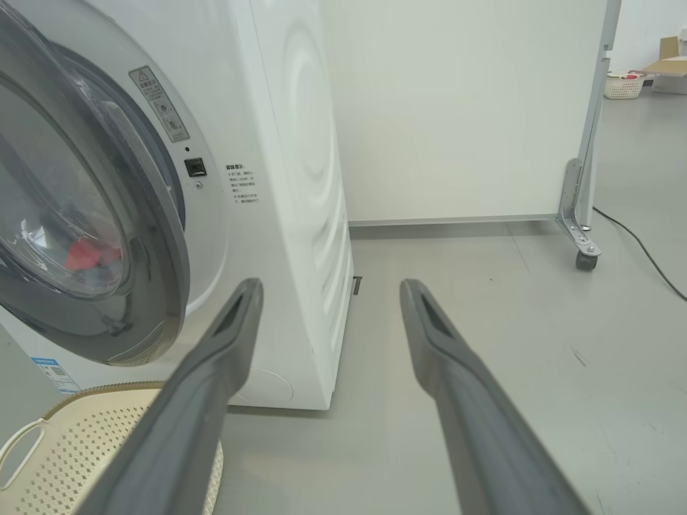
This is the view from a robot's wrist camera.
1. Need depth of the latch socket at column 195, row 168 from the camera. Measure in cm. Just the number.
40.1
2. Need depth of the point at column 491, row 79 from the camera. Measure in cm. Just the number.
84.2
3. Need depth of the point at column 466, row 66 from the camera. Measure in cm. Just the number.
83.4
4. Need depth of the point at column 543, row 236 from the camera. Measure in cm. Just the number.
103.6
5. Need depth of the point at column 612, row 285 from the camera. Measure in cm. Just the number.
82.1
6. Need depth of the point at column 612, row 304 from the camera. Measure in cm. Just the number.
76.7
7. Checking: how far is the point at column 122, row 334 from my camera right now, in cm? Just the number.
43.7
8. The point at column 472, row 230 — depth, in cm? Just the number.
111.7
